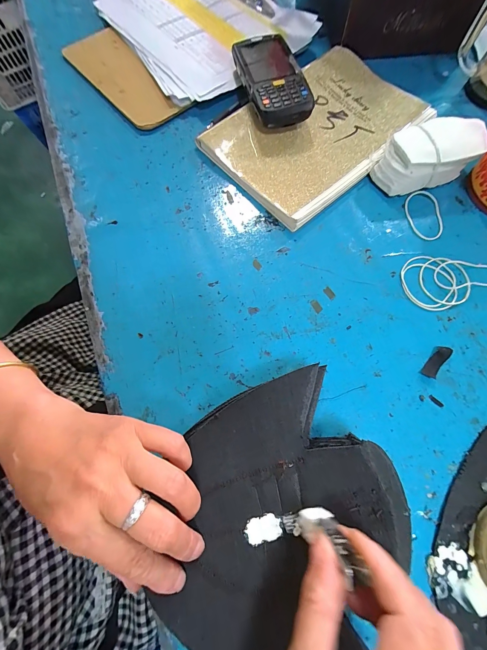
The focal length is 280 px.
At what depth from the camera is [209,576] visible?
7.05 inches

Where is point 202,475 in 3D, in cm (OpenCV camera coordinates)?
(-2.9, 10.7, 19.6)

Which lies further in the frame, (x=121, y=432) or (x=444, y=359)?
(x=444, y=359)

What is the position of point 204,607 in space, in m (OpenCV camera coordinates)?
(-0.025, 0.179, 0.175)

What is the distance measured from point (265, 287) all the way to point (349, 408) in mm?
144

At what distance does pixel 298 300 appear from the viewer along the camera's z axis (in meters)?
0.29

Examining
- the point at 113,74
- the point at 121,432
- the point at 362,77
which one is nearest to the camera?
the point at 121,432

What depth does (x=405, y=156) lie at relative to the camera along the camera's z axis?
11.46 inches

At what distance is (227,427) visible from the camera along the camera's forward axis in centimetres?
20.1

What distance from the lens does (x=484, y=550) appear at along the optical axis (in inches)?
8.23

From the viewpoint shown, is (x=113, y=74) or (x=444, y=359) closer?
(x=444, y=359)

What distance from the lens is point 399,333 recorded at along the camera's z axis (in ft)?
0.90

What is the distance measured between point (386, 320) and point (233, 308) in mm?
156

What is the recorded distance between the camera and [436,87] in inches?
15.25

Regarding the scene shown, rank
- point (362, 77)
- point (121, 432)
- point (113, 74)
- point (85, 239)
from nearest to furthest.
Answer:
point (121, 432) < point (85, 239) < point (362, 77) < point (113, 74)

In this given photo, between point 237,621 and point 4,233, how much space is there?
1.68 m

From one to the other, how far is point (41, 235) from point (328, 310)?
56.35 inches

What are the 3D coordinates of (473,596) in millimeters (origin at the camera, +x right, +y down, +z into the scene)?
(173, 204, 207)

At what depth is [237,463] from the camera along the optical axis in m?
0.20

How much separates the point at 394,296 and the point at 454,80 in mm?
361

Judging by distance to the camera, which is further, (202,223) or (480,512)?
(202,223)

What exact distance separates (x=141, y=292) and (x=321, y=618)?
0.28 meters

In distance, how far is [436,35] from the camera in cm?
37.7
